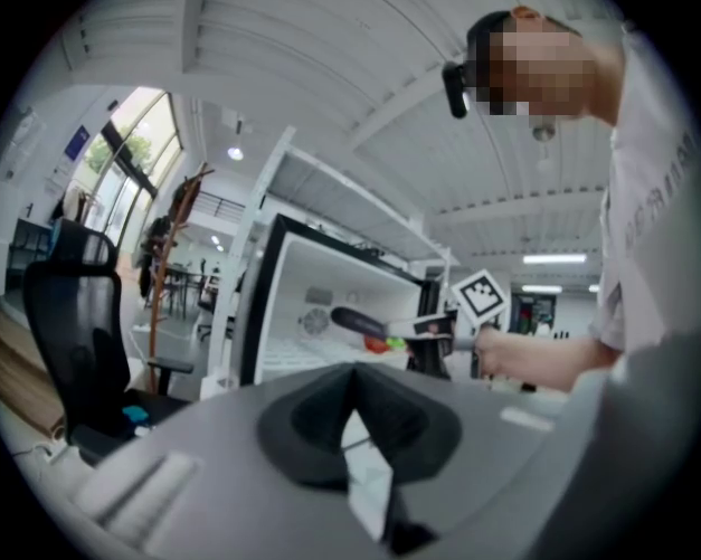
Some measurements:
The point at (343, 300) lies at roughly 0.5 m from the camera.
The distance between the lens and the point at (427, 206) is 2.4 m.
Looking at the point at (281, 321) and the point at (221, 201), the one further back is the point at (221, 201).
The z-distance from the camera to the point at (453, 207) is 2.3 m.
The point at (490, 351) lies at roughly 0.2 m from the camera.
